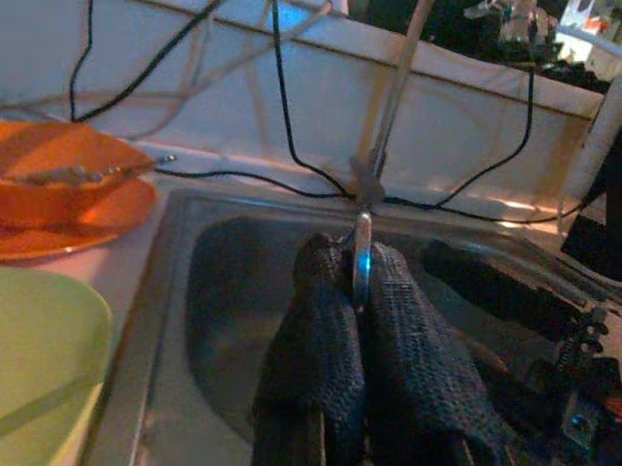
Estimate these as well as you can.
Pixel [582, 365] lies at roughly sixteen centimetres from the camera.
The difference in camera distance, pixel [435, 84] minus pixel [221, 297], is nine centimetres.
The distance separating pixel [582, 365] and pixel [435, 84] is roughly forty-eight centimetres.
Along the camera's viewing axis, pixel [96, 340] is twenty centimetres out.
